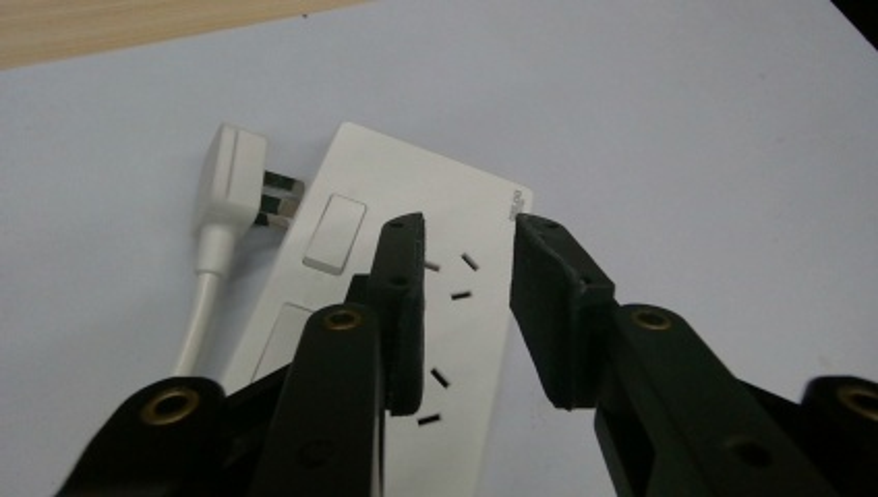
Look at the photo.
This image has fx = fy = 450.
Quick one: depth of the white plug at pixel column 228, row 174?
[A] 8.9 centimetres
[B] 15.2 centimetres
B
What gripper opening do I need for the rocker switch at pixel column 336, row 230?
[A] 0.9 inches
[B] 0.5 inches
B
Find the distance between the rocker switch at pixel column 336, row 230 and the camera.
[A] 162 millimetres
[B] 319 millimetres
A
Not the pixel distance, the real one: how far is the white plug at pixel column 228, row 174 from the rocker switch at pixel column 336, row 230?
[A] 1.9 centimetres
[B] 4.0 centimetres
B
